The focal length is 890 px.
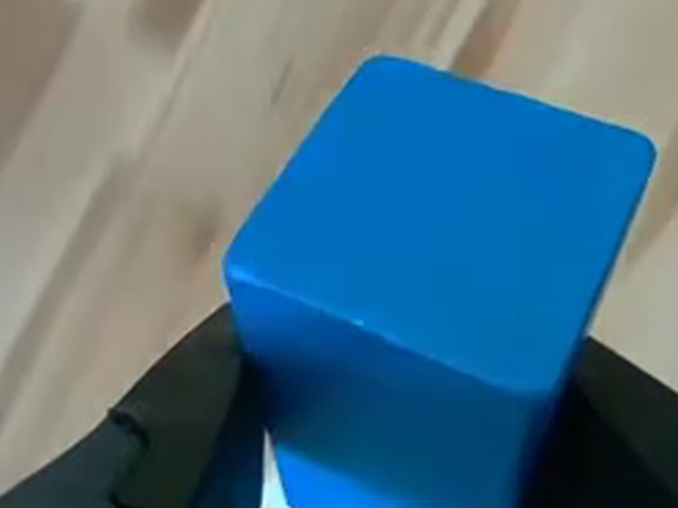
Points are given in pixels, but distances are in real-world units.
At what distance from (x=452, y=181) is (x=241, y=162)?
0.236m

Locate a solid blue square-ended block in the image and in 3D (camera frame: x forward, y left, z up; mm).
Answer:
(436, 312), at (73, -8, -5)

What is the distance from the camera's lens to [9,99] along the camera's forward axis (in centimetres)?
28.5

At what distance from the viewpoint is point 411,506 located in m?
0.093

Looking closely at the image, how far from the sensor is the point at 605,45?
0.339 metres

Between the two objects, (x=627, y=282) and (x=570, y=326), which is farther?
(x=627, y=282)

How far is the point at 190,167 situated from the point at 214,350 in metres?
0.223

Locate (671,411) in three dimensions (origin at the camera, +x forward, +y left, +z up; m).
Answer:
(0.080, -0.029, -0.014)

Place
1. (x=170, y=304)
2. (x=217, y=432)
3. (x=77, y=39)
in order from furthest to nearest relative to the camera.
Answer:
(x=170, y=304)
(x=77, y=39)
(x=217, y=432)

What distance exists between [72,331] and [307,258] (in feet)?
0.811

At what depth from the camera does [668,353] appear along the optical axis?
1.222 ft

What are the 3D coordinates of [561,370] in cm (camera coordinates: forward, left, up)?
(7.2, -1.8, -0.9)

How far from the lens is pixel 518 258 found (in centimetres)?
7.5

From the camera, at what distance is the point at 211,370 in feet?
0.279

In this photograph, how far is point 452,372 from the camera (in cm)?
7.1

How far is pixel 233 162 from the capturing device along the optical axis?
0.309 m

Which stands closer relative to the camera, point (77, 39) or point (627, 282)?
point (77, 39)
